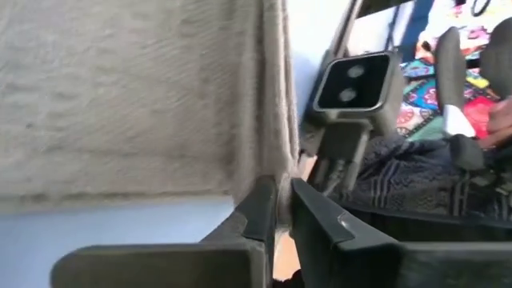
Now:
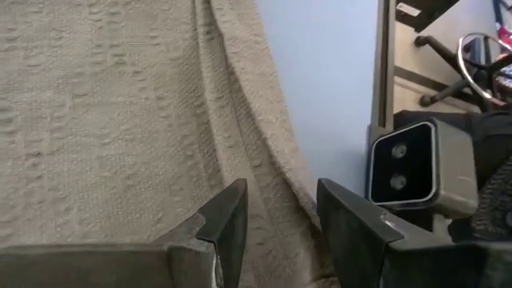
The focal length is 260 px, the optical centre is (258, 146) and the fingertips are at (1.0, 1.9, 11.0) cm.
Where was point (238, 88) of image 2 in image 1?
out of view
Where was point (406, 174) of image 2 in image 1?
[356, 90]
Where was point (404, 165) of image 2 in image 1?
[356, 83]
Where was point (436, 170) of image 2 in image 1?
[385, 90]
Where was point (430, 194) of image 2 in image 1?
[374, 106]
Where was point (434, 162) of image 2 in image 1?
[385, 84]
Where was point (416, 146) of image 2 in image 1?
[372, 70]
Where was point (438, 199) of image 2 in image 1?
[381, 111]
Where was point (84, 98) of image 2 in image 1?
out of view
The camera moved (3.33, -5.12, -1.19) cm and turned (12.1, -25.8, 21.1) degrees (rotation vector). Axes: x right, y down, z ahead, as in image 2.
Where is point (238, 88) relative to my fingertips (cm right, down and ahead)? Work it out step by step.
In image 1: out of view, so can't triangulate
Estimated depth ≈ 14.4 cm
Right of the camera = (x - centre x) × depth / focal length = (238 - 258) × 14.4 / 260 = -1.1 cm
Down from the camera = (y - centre y) × depth / focal length = (88 - 146) × 14.4 / 260 = -3.2 cm
Offset = (right, down, depth) - fingertips = (-1.1, -3.2, 14.4) - (1.0, 1.9, 11.0) = (-2.1, -5.1, 3.4) cm
Would closing now pinch that exact spot? no
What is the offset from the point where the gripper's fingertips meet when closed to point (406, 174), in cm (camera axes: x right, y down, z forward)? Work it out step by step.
In image 1: (356, 90)
Lens distortion: small
Corrected for the turn = (356, 90) rotated by (-12.1, 25.8, -21.1) degrees = (490, 72)
Shift in y = 72 - 174 = -102 px
Pixels from centre = 72 - 146 = -74 px
Depth = (focal length × move down - pixels from centre × move ahead) / shift = (260 × (-5.12) - (-74) × (-1.19)) / (-102) = (-1331.2 - 88.06) / (-102) = -1419.26 / (-102) = 13.9 cm
Right of the camera = (x - centre x) × depth / focal length = (406 - 258) × 13.9 / 260 = 7.9 cm
Down from the camera = (y - centre y) × depth / focal length = (174 - 146) × 13.9 / 260 = 1.5 cm
Offset = (right, down, depth) - fingertips = (7.9, 1.5, 13.9) - (1.0, 1.9, 11.0) = (6.9, -0.4, 2.9) cm
Would closing now pinch that exact spot? no
